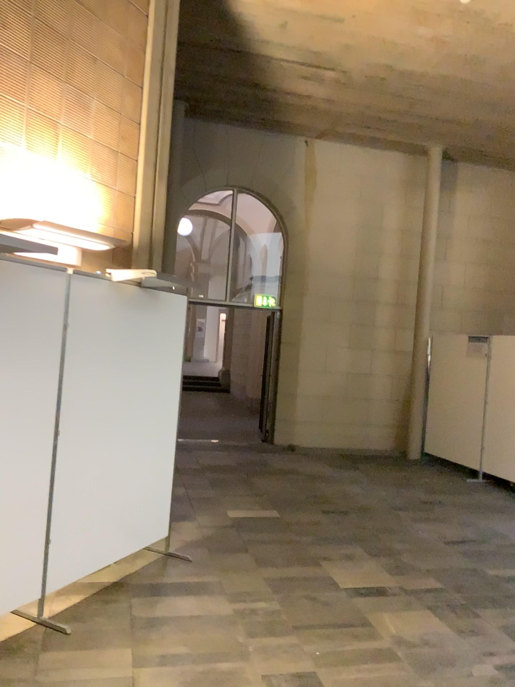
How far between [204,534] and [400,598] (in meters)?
1.59

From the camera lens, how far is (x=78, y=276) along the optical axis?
3.24 m

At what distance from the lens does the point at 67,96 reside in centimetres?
338

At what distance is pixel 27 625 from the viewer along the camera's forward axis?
3041 millimetres

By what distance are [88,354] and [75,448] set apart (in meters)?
0.55

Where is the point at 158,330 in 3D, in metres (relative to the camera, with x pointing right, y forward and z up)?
(-0.68, 3.91, 0.04)

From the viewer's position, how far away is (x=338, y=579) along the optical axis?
3.89 metres

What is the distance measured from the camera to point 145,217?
406 cm

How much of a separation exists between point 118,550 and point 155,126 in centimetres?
291

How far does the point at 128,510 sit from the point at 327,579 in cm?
143

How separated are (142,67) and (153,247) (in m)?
1.24

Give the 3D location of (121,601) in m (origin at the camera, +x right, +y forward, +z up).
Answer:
(-0.81, 3.40, -1.58)

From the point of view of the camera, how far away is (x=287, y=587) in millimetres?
3713

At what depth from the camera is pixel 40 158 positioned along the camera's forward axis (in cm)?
322

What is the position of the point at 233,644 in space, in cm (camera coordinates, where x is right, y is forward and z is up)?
(-12, 301, -163)

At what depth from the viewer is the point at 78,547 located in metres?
3.37

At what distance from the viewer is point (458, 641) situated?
3221 millimetres

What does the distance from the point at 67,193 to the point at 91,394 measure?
1210 millimetres
